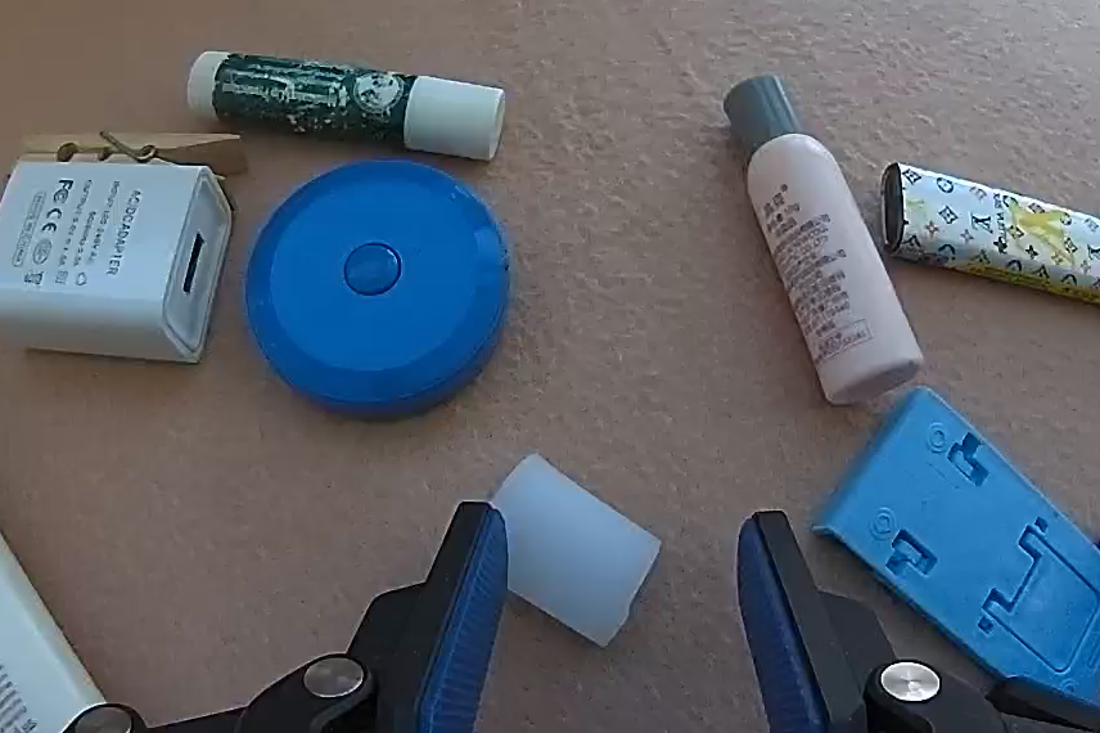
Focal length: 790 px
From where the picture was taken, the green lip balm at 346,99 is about 15.1 centimeters away.
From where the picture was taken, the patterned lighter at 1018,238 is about 16.6 centimeters away.
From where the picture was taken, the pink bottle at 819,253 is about 14.7 centimeters away.
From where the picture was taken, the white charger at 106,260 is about 12.1 centimeters away.
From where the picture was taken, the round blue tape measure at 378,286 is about 13.7 centimeters away.
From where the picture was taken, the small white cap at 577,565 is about 12.6 centimeters away.
